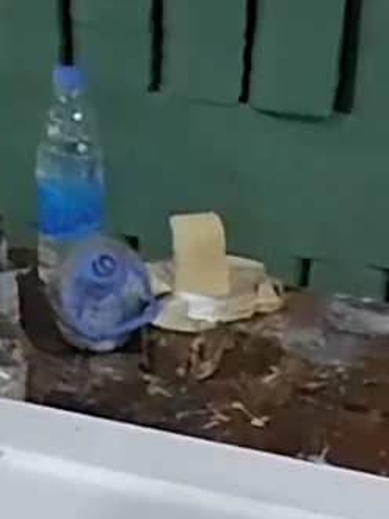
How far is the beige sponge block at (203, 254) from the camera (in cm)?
93.5
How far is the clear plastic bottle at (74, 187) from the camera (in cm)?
90.0
